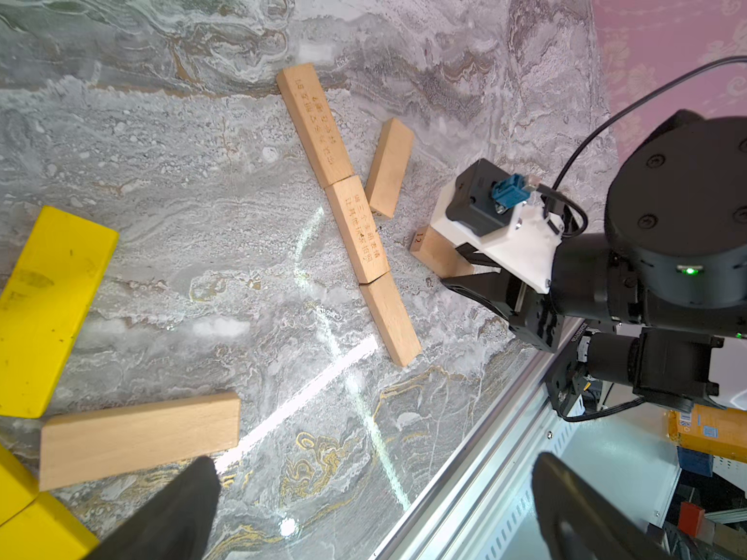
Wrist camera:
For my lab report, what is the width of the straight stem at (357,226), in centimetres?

I'd say 3 centimetres.

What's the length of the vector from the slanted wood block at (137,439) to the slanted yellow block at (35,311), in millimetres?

About 76 millimetres.

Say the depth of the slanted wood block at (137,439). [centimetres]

Approximately 17 centimetres.

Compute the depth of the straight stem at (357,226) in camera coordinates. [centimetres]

25 centimetres, roughly.

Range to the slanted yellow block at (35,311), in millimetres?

The camera is 151 millimetres from the slanted yellow block at (35,311).

